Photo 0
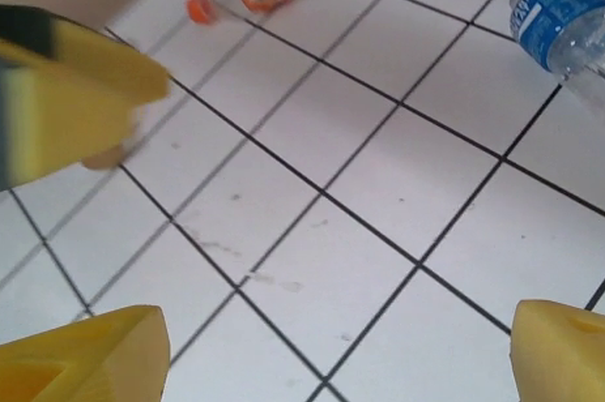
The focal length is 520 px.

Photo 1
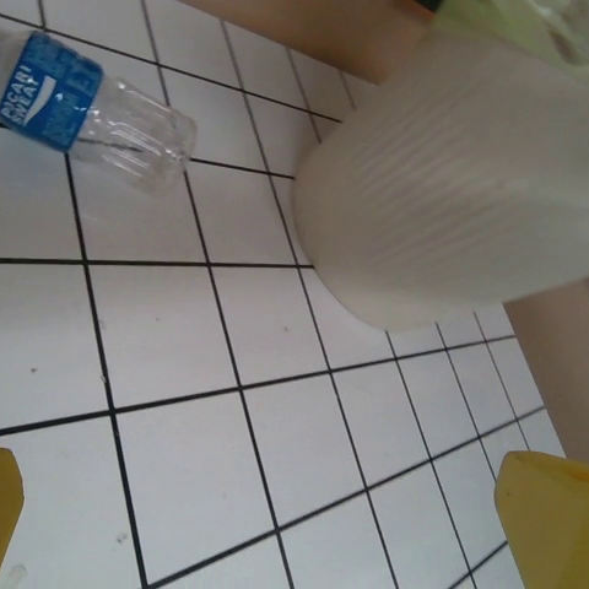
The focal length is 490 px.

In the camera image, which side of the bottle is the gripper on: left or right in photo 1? Right.
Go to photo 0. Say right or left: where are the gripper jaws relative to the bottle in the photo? Left.
